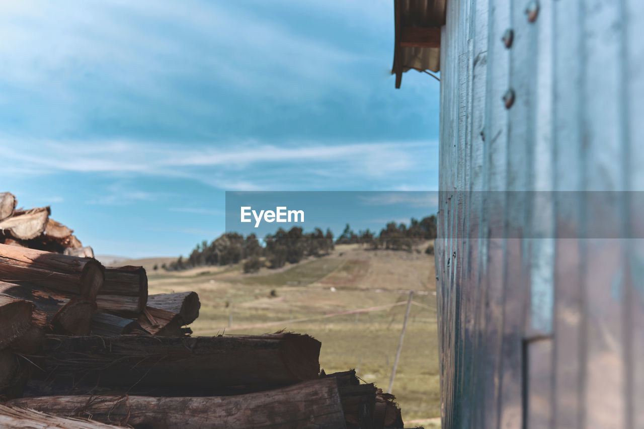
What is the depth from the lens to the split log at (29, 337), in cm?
315.6
